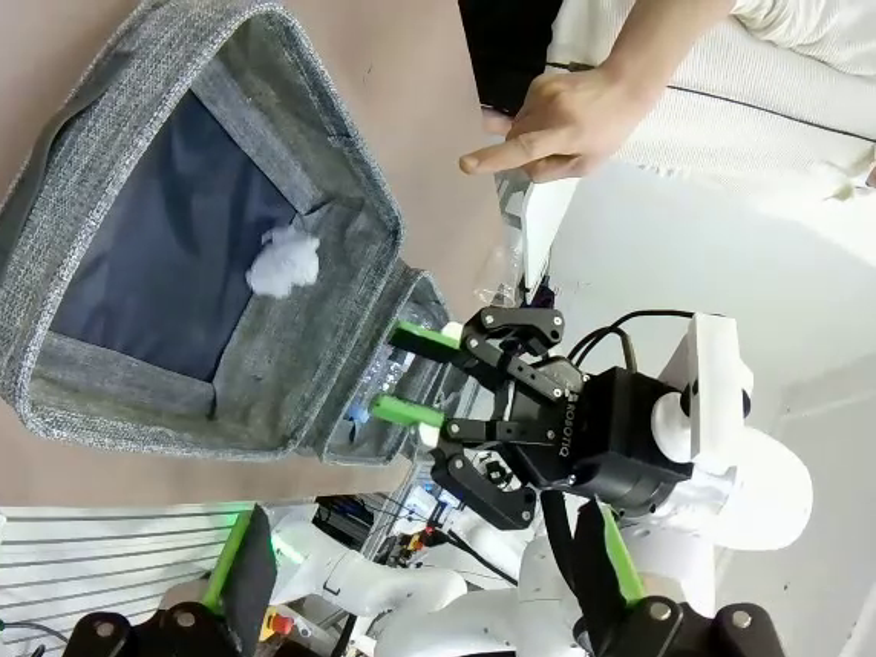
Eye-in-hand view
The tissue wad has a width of 5.3 centimetres.
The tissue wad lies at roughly 44.7 centimetres from the camera.
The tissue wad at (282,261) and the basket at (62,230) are 26.0 centimetres apart.
